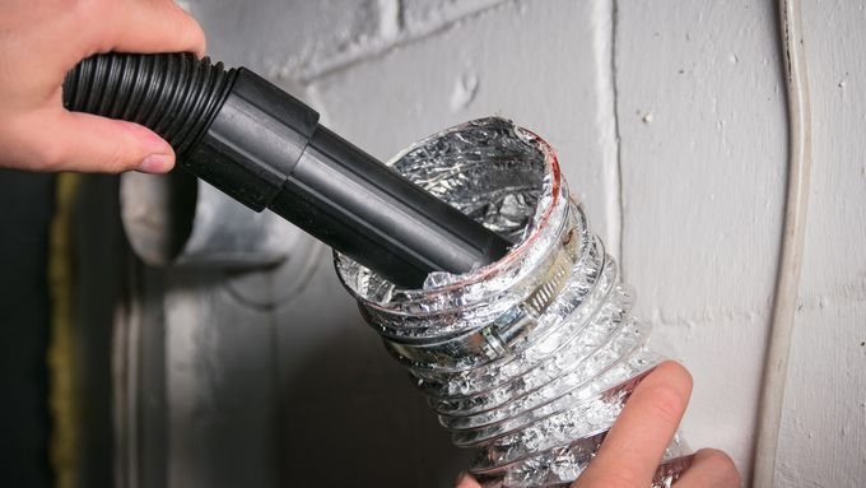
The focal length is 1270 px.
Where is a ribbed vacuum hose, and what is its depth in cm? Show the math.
Location: (282, 161)
Opposite edges: (83, 61), (484, 264)
Apparent size = √((484 − 83)² + (264 − 61)²) = 449 px
Real size ≈ 22.0 cm
Distance = focal length × real size ÷ apparent size = 1270 × 22.0 ÷ 449 = 62.2 cm
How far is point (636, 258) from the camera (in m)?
0.805
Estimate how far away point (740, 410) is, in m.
0.748
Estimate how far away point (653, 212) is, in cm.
79.4
